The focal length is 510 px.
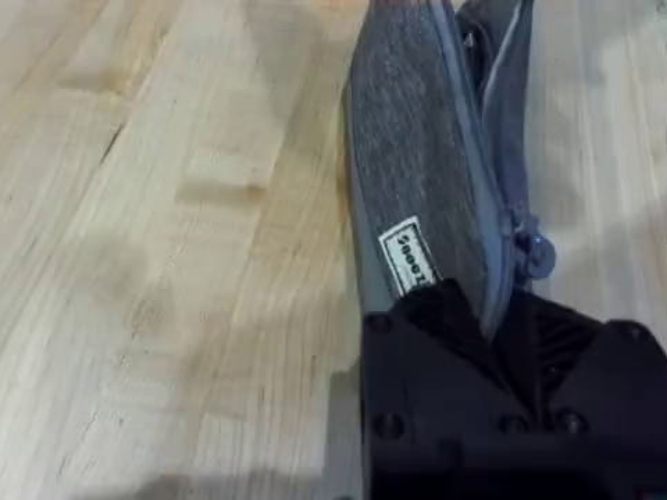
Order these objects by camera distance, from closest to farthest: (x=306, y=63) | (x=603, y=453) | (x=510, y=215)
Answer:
(x=603, y=453) < (x=510, y=215) < (x=306, y=63)

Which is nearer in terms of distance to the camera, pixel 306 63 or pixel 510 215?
pixel 510 215

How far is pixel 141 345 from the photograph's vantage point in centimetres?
23.3

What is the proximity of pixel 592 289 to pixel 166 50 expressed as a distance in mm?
291

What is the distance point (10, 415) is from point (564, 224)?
28.9 cm

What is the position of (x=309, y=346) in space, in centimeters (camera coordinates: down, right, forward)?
(4.6, -1.1, 23.9)

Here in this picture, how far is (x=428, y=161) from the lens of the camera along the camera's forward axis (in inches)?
8.25

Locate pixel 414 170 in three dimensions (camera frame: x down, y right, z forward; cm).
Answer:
(-3.4, 3.5, 21.7)

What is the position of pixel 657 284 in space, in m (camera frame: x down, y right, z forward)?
(0.019, 0.178, 0.272)

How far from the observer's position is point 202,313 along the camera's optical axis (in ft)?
0.796

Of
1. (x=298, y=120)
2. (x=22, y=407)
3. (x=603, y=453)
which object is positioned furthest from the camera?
(x=298, y=120)

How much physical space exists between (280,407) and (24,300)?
0.422 feet

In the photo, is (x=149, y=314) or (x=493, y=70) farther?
(x=149, y=314)

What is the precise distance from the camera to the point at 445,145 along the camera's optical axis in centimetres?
19.5

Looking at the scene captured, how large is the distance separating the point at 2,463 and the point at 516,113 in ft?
0.820

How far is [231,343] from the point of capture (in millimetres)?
237

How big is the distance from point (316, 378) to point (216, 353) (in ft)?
0.155

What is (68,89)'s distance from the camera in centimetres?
30.3

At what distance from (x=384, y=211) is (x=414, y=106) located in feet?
0.158

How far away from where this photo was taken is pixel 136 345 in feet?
0.763

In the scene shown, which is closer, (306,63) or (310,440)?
(310,440)

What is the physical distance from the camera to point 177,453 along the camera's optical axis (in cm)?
21.2

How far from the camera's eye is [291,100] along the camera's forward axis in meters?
0.314
